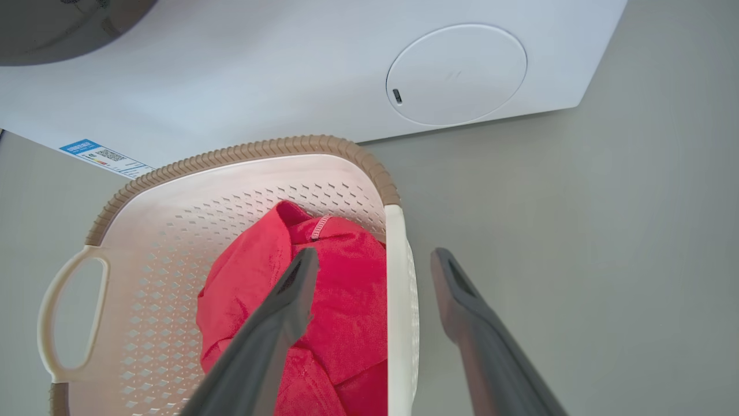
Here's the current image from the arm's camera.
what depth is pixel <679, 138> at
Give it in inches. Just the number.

8.7

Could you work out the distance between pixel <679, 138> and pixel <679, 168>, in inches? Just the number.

1.0

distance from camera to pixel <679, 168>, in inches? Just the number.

8.6

